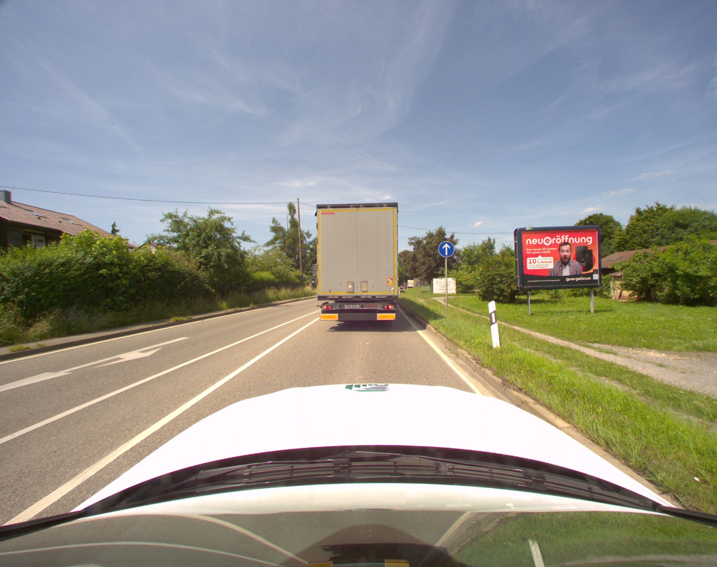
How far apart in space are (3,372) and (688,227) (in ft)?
181

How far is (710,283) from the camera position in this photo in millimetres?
12414

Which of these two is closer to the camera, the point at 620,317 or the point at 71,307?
the point at 71,307

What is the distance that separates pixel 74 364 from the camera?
5331 millimetres

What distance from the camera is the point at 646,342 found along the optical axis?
746cm

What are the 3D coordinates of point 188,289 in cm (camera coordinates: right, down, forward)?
(-884, 39, 1355)

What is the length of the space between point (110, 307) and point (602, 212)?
64631 millimetres

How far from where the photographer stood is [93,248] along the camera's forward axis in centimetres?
937

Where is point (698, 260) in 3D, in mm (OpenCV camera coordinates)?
(17003, -1069, 13599)

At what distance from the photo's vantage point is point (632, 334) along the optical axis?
8278 millimetres

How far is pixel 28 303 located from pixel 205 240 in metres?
9.68

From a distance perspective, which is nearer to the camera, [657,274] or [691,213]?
[657,274]

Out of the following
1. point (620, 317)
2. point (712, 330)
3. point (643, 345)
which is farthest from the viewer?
point (620, 317)

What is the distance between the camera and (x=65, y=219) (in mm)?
29053

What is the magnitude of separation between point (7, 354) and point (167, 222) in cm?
1285

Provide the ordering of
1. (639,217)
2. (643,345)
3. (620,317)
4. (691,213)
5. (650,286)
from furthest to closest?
(639,217) → (691,213) → (650,286) → (620,317) → (643,345)

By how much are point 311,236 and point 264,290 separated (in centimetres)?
2273

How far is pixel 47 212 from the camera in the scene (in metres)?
28.4

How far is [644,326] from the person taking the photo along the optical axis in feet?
29.9

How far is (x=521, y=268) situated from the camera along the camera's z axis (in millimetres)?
12269

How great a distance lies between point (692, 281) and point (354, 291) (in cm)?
1732

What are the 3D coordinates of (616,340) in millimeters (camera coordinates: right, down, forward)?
(7326, 1661, 7779)

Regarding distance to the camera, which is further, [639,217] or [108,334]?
[639,217]
